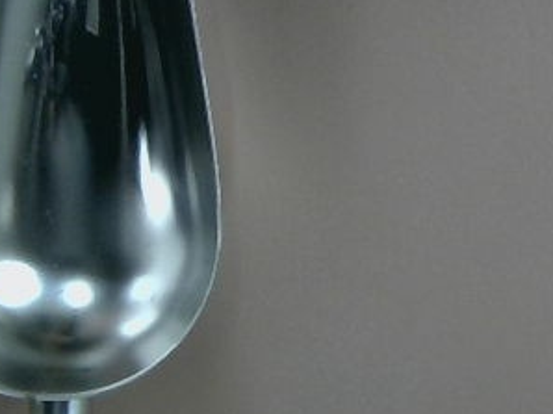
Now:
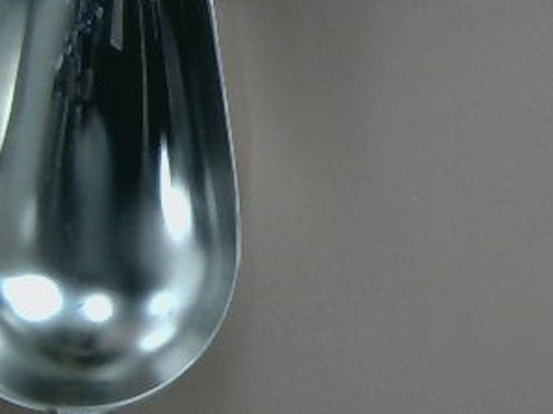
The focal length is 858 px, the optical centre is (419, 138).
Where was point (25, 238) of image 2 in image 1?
[2, 223]
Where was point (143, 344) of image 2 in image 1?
[124, 330]
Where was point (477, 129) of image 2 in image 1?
[464, 109]
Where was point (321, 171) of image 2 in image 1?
[305, 154]
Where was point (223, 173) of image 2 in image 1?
[204, 157]
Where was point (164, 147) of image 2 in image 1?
[143, 131]
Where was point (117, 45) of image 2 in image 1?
[93, 27]
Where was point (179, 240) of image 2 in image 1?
[159, 225]
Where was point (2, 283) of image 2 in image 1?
out of view
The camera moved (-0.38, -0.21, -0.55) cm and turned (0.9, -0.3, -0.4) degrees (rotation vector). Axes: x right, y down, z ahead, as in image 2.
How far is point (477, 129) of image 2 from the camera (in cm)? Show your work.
Match in image 1: (464, 109)
Lens distortion: small
With the camera's turn undone = (464, 109) rotated by (-0.9, 0.3, 0.4) degrees = (469, 123)
Shift in x = 469 - 477 = -8 px, too small to triangulate
Estimated depth ≈ 31.1 cm
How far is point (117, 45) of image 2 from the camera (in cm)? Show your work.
Match in image 1: (93, 27)
Lens distortion: small
With the camera's turn undone = (93, 27) rotated by (-0.9, 0.3, 0.4) degrees = (99, 39)
Shift in x = 99 - 117 = -18 px
Pixels from centre = 99 - 419 = -320 px
Depth = (focal length · move right - pixels from centre · move ahead) / shift = (858 · (-0.38) - (-320) · (-0.55)) / (-18) = (-326.04 - 176) / (-18) = -502.04 / (-18) = 27.9 cm
